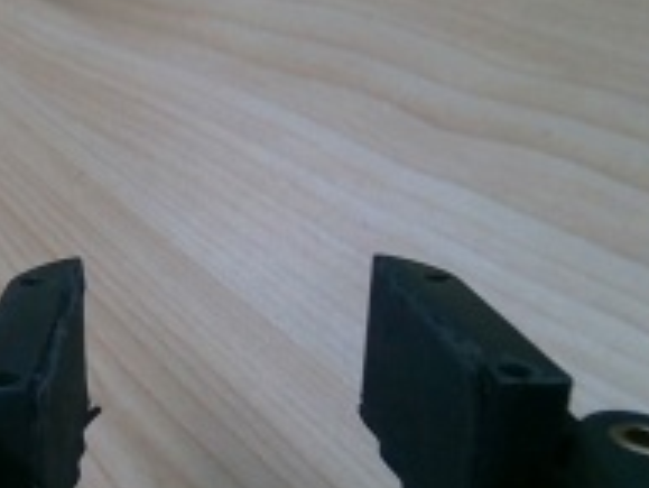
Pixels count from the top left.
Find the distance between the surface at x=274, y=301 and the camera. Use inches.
6.5 inches
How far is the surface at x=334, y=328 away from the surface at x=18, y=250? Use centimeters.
8.4 centimeters
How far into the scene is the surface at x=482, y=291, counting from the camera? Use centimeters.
16.4 centimeters
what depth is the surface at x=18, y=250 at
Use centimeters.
17.9 centimeters
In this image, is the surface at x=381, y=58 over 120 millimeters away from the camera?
Yep
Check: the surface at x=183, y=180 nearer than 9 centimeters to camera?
Nope
